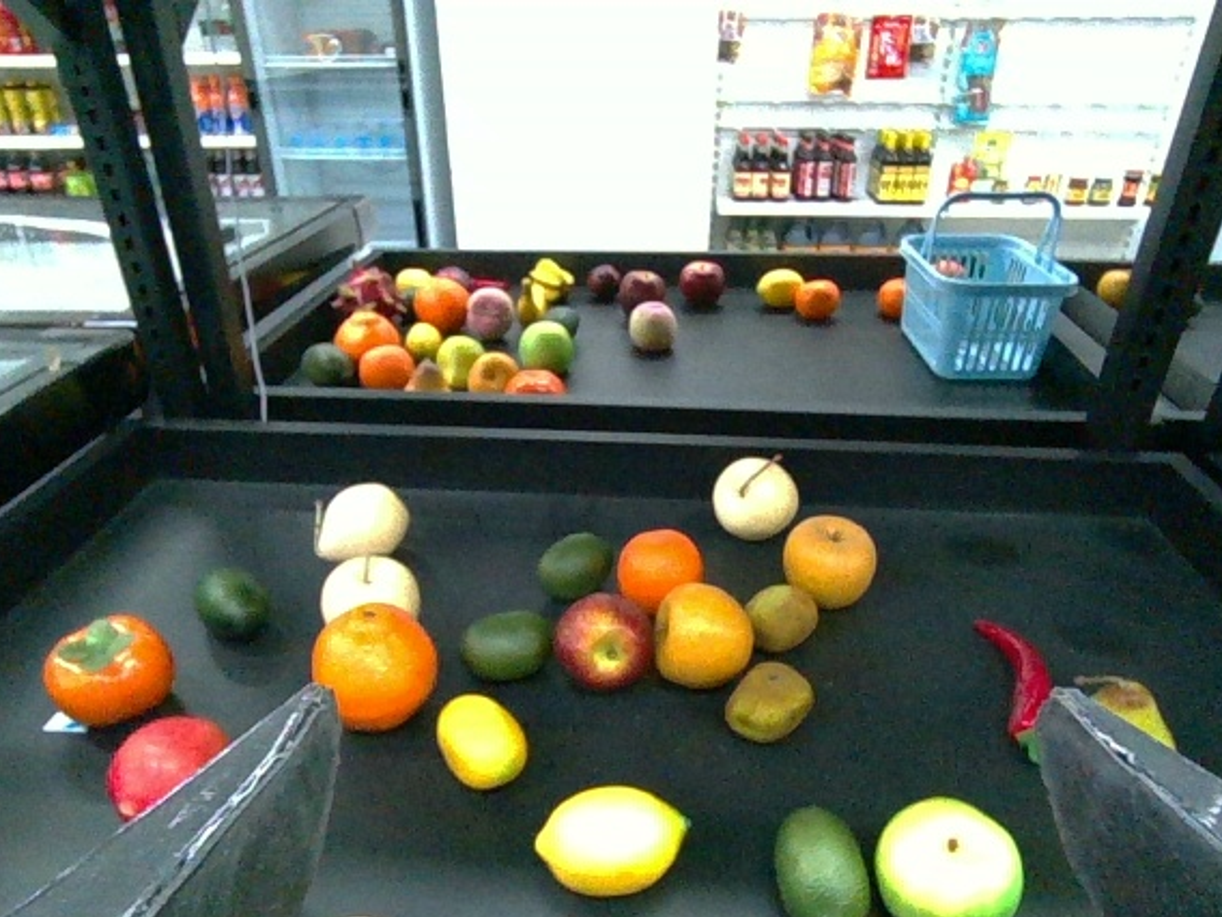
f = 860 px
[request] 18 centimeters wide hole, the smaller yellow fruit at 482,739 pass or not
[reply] Yep.
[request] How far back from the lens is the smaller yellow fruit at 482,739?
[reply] Approximately 61.8 centimeters.
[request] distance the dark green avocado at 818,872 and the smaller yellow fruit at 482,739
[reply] Approximately 24.6 centimeters.
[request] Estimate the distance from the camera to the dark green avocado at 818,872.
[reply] Approximately 52.6 centimeters.
